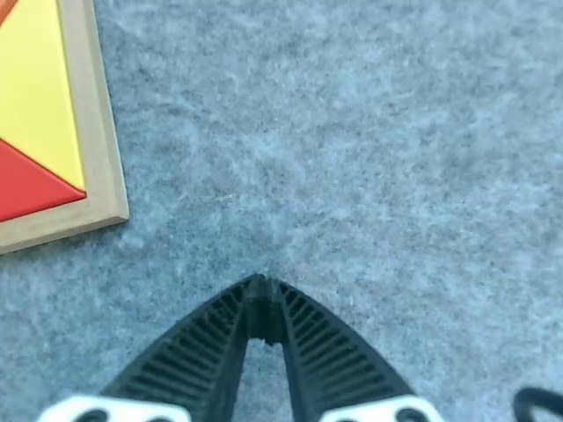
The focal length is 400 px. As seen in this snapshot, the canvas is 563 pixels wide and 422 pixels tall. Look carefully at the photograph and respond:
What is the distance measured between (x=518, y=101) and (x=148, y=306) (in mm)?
147

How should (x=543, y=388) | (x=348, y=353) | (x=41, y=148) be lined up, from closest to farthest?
(x=348, y=353), (x=543, y=388), (x=41, y=148)

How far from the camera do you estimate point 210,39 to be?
0.15 meters

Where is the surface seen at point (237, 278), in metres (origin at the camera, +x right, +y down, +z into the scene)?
(-0.019, 0.023, 0.138)

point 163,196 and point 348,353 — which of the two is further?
point 163,196

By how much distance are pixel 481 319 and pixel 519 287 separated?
1.6cm

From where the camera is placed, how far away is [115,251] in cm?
14.5

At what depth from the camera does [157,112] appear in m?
0.15

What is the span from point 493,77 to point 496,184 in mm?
38

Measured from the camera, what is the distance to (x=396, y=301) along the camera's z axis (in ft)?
0.43

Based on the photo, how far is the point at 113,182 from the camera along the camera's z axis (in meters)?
0.14

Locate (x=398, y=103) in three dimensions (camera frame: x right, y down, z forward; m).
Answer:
(0.038, -0.038, 0.141)

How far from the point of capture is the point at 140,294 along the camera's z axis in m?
0.14

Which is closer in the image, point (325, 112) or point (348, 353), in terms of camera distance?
point (348, 353)

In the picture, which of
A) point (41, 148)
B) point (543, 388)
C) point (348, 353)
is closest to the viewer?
point (348, 353)

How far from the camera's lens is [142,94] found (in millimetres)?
154

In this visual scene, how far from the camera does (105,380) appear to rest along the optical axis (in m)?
0.14

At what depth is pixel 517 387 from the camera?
0.12 meters

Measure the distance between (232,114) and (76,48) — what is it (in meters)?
0.06

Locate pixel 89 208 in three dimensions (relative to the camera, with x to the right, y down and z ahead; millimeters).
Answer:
(-71, -1, 140)

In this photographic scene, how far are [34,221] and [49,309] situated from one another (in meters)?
0.03

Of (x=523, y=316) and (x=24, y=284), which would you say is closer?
(x=523, y=316)

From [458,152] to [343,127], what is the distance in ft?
0.13
